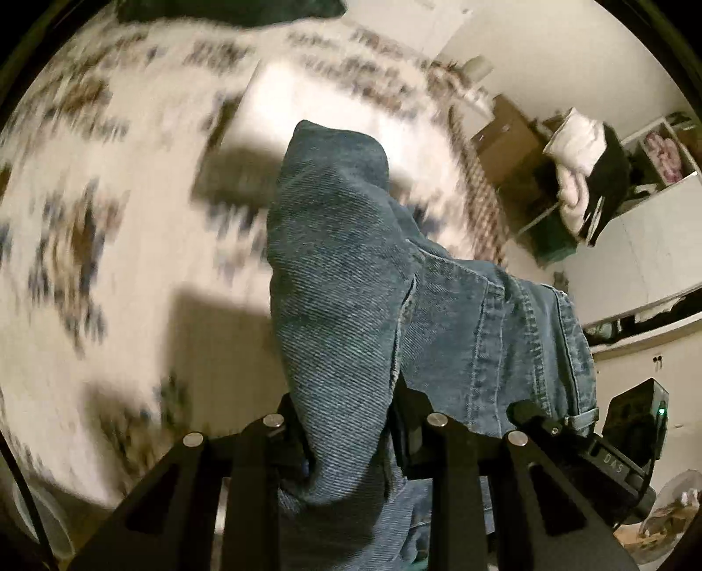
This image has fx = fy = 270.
(1) Guess how far pixel (173,403) is from the lens. (in cm)
Solution: 23.9
(2) What's the z-distance of pixel (292,187) from the camera, in cm?
Solution: 10.3
(3) Please compute the straight-line distance between pixel (316,319) and pixel (173,403). (in cm)
Solution: 27.1
(4) What is the depth value of pixel (316,319), in cm?
Solution: 8.7
(5) Can you tell if pixel (466,124) is more than 100 cm away from the camera? Reply YES or NO.
Solution: YES
(6) Using depth, how far is pixel (466,124) from pixel (233,267), in cm?
Solution: 170.2
